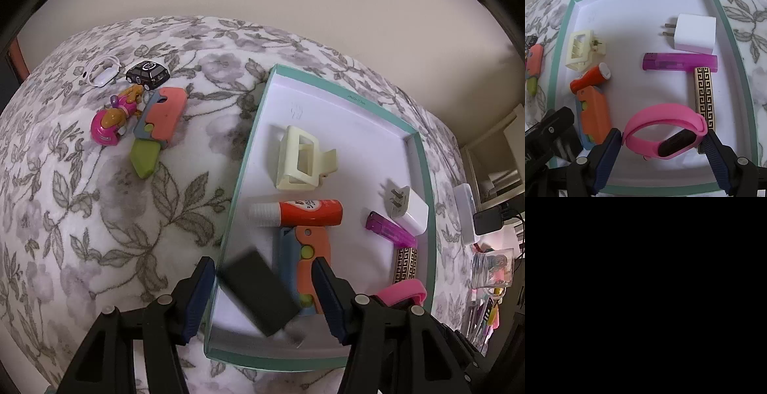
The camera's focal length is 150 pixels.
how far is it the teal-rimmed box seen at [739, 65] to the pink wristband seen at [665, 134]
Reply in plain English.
The 3D distance between the teal-rimmed box seen at [739, 65] and the pink wristband seen at [665, 134] comes to 10.1 cm.
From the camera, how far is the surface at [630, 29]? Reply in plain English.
The surface at [630, 29] is at a depth of 18.8 cm.
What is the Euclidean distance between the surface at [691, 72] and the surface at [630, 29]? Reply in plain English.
The actual distance between the surface at [691, 72] and the surface at [630, 29] is close to 10.0 cm.
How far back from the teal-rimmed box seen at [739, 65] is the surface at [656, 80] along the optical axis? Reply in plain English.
Along the optical axis, the surface at [656, 80] is offset behind the teal-rimmed box seen at [739, 65] by 4.1 cm.
